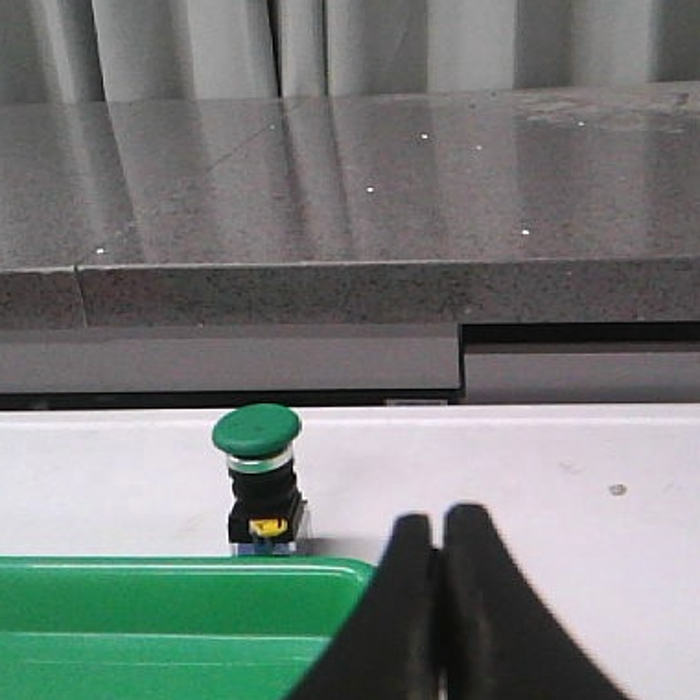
In the image, the sideways direction away from the green button for the gripper is right.
Looking at the image, the green button is positioned relative to the green tray near (52, 675) in this vertical direction: up.
To reach the green button, the green tray near (52, 675) would have to move horizontally in the image, toward the right.
